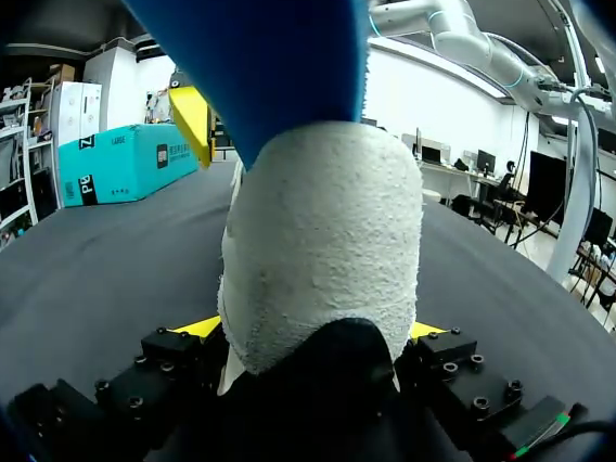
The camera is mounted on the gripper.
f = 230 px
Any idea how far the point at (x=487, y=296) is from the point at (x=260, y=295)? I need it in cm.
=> about 22.5 centimetres
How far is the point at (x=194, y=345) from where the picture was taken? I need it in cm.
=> about 6.6 centimetres
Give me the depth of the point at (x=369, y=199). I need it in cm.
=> about 5.8 centimetres
